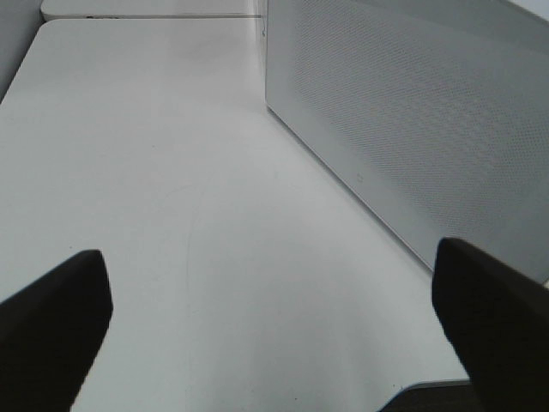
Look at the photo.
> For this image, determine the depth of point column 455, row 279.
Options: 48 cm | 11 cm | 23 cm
11 cm
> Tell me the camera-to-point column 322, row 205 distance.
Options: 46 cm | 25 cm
46 cm
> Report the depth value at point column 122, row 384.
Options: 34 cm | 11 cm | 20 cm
34 cm
